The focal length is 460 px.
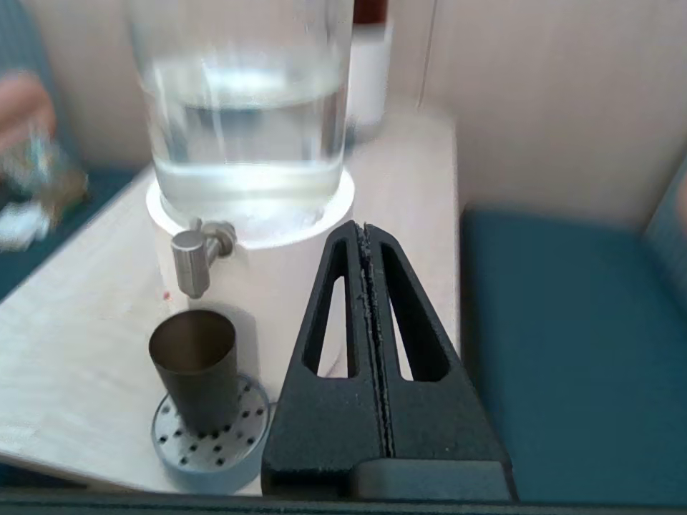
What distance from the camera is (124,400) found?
0.523 meters

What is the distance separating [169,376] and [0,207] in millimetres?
1241

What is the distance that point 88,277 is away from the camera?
689 mm

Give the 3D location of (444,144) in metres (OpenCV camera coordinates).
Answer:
(0.236, -0.266, 1.105)

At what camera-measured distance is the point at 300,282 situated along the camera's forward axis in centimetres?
43.1

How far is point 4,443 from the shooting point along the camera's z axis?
1.557 feet

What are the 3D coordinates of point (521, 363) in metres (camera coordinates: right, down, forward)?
(0.371, 0.222, 0.982)

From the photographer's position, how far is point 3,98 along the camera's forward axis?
3.881 ft

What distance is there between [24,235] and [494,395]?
4.145 ft

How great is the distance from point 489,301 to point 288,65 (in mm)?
928

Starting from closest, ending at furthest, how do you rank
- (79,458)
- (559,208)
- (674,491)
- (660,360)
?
(79,458), (674,491), (660,360), (559,208)

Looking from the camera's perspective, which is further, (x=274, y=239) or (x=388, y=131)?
(x=388, y=131)

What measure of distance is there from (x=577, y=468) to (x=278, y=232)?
2.383 ft

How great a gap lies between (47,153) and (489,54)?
4.022 ft

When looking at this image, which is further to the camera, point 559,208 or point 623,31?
point 559,208

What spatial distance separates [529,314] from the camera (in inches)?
43.20

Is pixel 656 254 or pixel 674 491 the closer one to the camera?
pixel 674 491

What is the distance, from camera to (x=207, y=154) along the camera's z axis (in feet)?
1.144

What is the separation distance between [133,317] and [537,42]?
109.7 cm

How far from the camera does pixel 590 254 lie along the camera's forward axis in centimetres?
128.2

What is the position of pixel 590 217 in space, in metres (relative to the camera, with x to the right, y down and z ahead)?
(0.724, -0.116, 1.391)

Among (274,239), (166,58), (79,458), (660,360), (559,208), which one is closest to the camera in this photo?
(166,58)

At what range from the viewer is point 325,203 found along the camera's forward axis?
42.0cm
